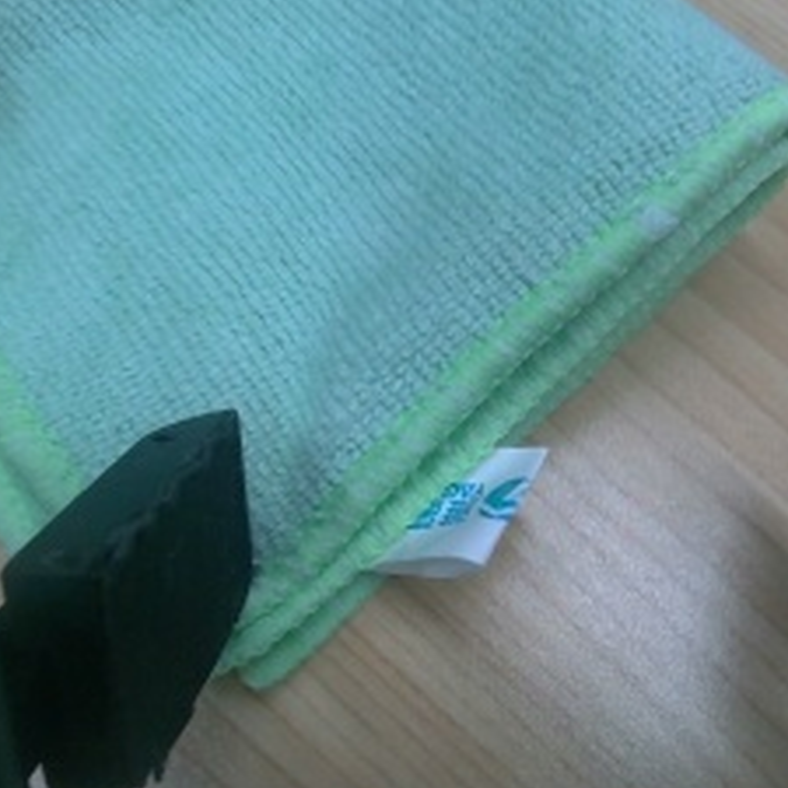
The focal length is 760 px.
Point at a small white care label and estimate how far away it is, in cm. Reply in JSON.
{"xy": [446, 548], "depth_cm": 10.2}
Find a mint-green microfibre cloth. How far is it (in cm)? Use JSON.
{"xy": [323, 211], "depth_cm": 11.4}
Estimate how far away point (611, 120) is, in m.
0.106
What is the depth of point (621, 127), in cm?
10.6
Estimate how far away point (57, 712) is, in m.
0.061
